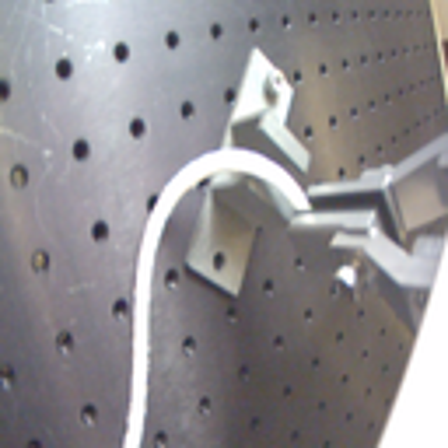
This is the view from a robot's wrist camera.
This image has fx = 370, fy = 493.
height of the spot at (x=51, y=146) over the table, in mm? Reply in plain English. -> Its height is 0 mm.
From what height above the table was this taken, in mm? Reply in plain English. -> It's 137 mm up.
